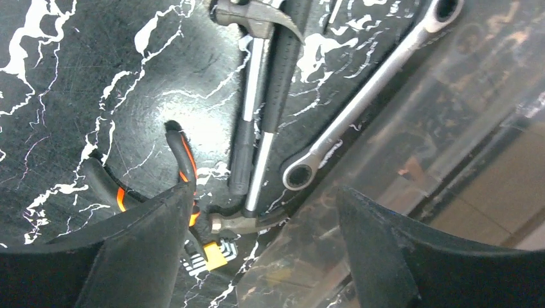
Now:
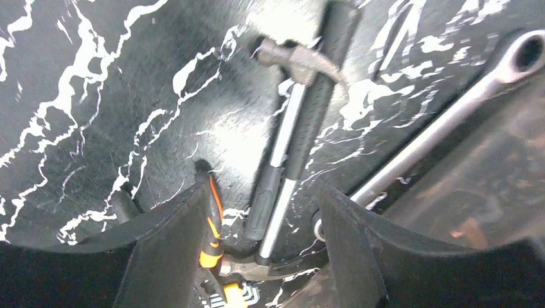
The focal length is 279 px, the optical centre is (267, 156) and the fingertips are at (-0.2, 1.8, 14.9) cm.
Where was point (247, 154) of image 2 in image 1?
[215, 111]
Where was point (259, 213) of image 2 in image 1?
[241, 168]
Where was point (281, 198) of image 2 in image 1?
[261, 151]
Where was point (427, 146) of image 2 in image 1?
[373, 93]
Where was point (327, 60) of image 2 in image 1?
[282, 13]
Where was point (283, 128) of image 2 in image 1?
[249, 83]
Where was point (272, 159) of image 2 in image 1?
[245, 114]
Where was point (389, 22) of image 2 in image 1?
out of view
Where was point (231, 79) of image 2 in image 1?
[193, 36]
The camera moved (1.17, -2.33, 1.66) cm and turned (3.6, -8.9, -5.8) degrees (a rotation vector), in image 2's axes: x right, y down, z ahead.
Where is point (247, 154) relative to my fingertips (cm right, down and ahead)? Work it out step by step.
In image 1: (215, 111)
Lens distortion: small
Corrected for the turn = (215, 111) rotated by (-3.6, 8.9, 5.8) degrees = (263, 127)
Shift in y = 127 - 154 = -27 px
Pixels from centre = 127 - 156 = -29 px
Depth = (focal length × move down - pixels from centre × move ahead) / shift = (279 × (-2.33) - (-29) × 1.66) / (-27) = (-650.07 - (-48.14)) / (-27) = -601.93 / (-27) = 22.3 cm
Right of the camera = (x - centre x) × depth / focal length = (247 - 267) × 22.3 / 279 = -1.6 cm
Down from the camera = (y - centre y) × depth / focal length = (154 - 156) × 22.3 / 279 = -0.2 cm
Offset = (right, down, depth) - fingertips = (-1.6, -0.2, 22.3) - (-0.2, 1.8, 14.9) = (-1.4, -2.0, 7.4) cm
Is that point where the fingertips would close? no
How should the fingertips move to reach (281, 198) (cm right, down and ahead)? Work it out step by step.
In image 1: (261, 151)
Lens distortion: small
Corrected for the turn = (261, 151) rotated by (-3.6, 8.9, 5.8) degrees = (304, 170)
Shift in y = 170 - 198 = -28 px
Pixels from centre = 170 - 156 = 14 px
Depth = (focal length × move down - pixels from centre × move ahead) / shift = (279 × (-2.33) - 14 × 1.66) / (-28) = (-650.07 - 23.24) / (-28) = -673.31 / (-28) = 24.0 cm
Right of the camera = (x - centre x) × depth / focal length = (281 - 267) × 24.0 / 279 = 1.2 cm
Down from the camera = (y - centre y) × depth / focal length = (198 - 156) × 24.0 / 279 = 3.6 cm
Offset = (right, down, depth) - fingertips = (1.2, 3.6, 24.0) - (-0.2, 1.8, 14.9) = (1.4, 1.8, 9.1) cm
Is that point where the fingertips would close? no
